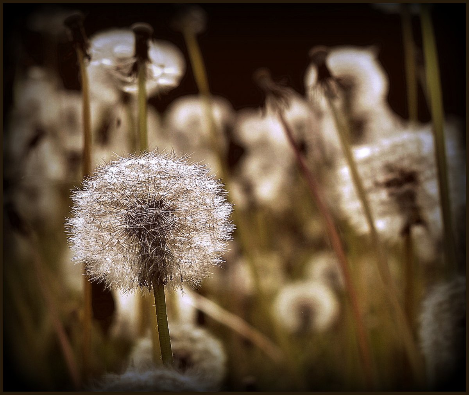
please estimate depth for the surface at (197, 188)
A) 0.115 m B) 0.171 m C) 0.255 m D) 0.077 m
B)

Which is at a greater distance from the camera, the brown stalk seen at (337, 249) or the dandelion seed seen at (150, 222)?
A) the dandelion seed B) the brown stalk
B)

Tell me the distance from the camera to the dandelion stem seen at (85, 174).
A) 0.123 m B) 0.355 m C) 0.603 m D) 0.209 m
D)

How far is the surface at (406, 278) from me, looking through this camera?
A) 0.130 m B) 0.385 m C) 0.224 m
C)

